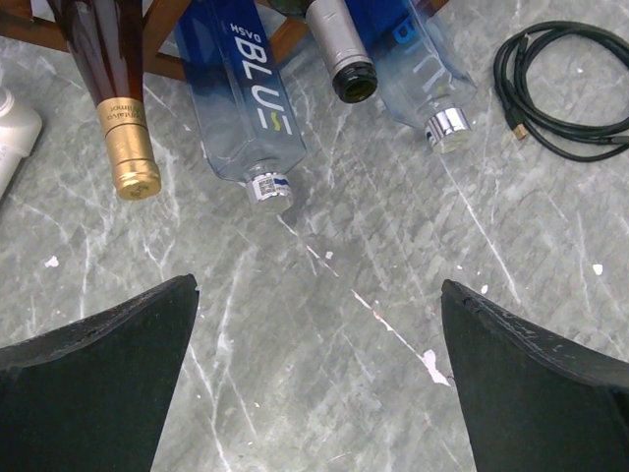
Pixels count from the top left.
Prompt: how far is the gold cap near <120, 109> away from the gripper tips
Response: 8.3 in away.

